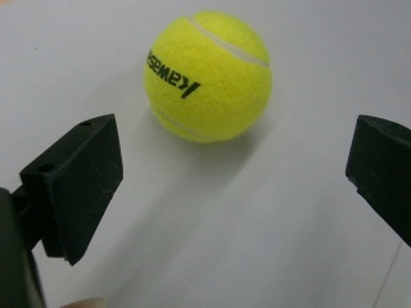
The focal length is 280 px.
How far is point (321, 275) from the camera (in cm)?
14.2
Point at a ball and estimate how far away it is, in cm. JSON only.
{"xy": [207, 76], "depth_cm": 11.8}
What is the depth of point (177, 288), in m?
0.13
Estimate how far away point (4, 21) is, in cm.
18.8
